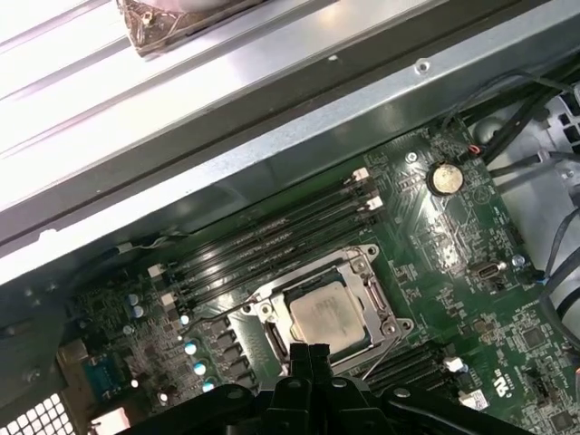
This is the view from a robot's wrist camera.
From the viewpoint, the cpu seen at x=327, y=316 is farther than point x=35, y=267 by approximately 13.5 centimetres.
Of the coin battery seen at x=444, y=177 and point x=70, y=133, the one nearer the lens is the coin battery seen at x=444, y=177.
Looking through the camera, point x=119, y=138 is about 27.6 centimetres away.
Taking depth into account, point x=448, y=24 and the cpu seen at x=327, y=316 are 18.2 centimetres apart.
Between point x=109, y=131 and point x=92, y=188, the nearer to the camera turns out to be point x=92, y=188.
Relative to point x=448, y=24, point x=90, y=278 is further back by 13.3 centimetres.
